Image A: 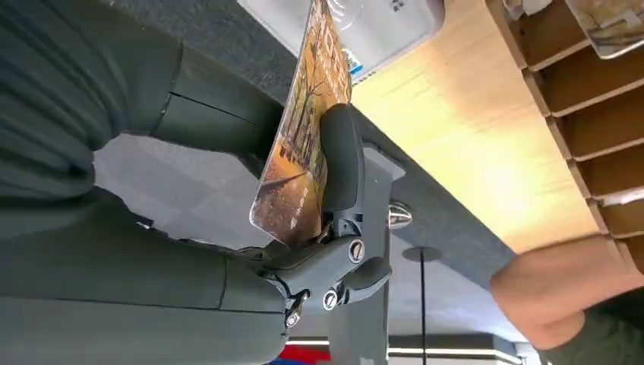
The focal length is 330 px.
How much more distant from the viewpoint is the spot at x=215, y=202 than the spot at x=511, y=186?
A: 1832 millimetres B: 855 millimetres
A
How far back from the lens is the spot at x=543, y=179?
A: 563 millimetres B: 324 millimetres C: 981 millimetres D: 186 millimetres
B
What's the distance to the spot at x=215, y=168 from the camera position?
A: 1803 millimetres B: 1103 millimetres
A
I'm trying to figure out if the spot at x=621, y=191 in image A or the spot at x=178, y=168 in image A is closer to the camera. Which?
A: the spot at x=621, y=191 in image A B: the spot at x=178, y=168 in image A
A
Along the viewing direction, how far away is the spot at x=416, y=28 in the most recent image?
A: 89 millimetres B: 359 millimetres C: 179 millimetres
C
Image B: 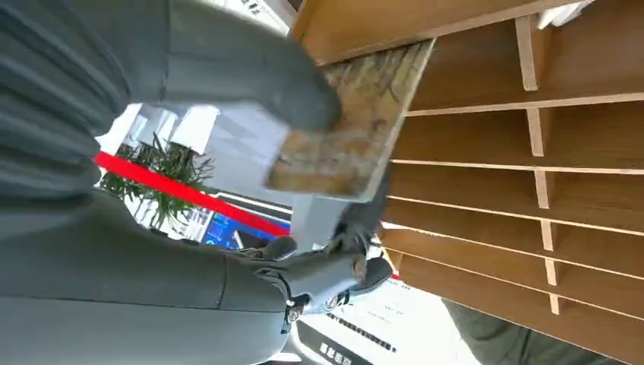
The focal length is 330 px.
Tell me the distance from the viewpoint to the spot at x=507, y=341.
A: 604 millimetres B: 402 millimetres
A
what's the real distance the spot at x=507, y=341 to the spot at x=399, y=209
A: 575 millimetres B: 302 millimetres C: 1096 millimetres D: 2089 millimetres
A
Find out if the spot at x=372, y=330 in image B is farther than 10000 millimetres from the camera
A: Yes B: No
B
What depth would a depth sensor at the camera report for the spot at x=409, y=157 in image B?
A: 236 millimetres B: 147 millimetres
B
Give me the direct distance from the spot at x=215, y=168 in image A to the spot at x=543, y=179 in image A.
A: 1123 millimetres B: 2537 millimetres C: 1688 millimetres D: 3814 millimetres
C
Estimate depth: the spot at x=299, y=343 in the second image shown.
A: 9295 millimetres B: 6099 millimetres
B
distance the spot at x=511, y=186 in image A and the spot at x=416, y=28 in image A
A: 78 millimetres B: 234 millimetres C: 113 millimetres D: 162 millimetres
B
